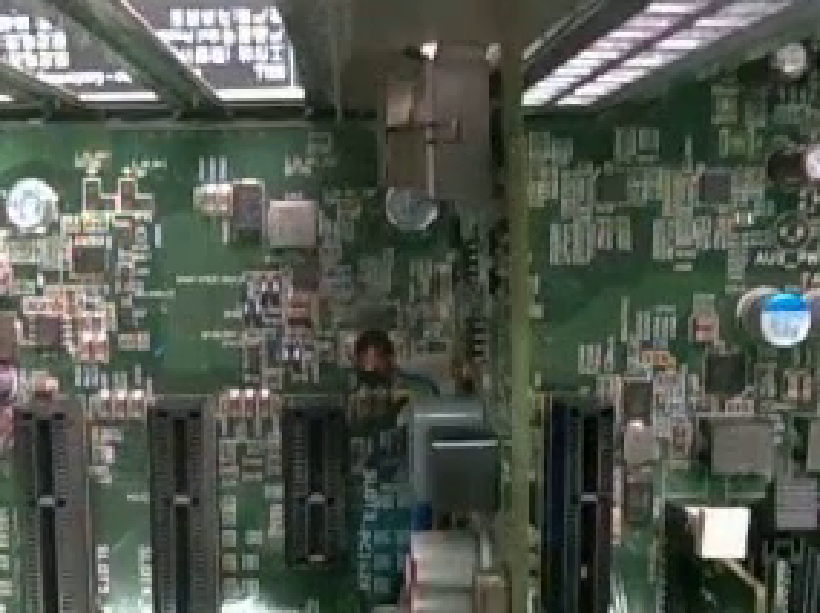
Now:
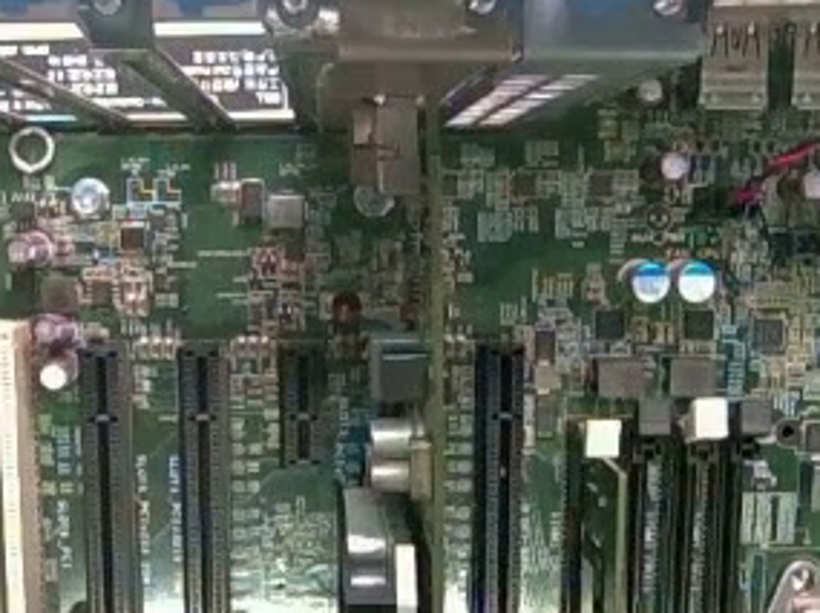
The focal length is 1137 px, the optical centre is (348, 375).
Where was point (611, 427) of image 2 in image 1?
[736, 517]
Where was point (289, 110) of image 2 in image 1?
[297, 88]
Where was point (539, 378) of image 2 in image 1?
[631, 445]
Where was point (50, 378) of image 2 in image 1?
out of view
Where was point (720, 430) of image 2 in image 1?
out of view
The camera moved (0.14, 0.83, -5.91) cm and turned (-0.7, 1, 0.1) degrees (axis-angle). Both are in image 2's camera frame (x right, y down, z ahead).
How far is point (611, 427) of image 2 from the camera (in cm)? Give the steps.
Match in image 1: (736, 517)
Lens distortion: small
Corrected for the turn = (736, 517) rotated by (0.7, -1, -0.1) degrees = (714, 501)
Disparity in x = 714 - 611 = 103 px
Pixels from centre = 714 - 348 = 366 px
Depth = (focal length × move right - pixels from centre × move ahead) / disparity = (1137 × 0.14 - 366 × (-5.91)) / 103 = (159.18 - (-2163.06)) / 103 = 2322.24 / 103 = 22.5 cm
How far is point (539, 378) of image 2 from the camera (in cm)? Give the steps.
Match in image 1: (631, 445)
Lens distortion: small
Corrected for the turn = (631, 445) rotated by (0.7, -1, -0.1) degrees = (610, 430)
Disparity in x = 610 - 539 = 71 px
Pixels from centre = 610 - 348 = 262 px
Depth = (focal length × move right - pixels from centre × move ahead) / disparity = (1137 × 0.14 - 262 × (-5.91)) / 71 = (159.18 - (-1548.42)) / 71 = 1707.6 / 71 = 24.1 cm
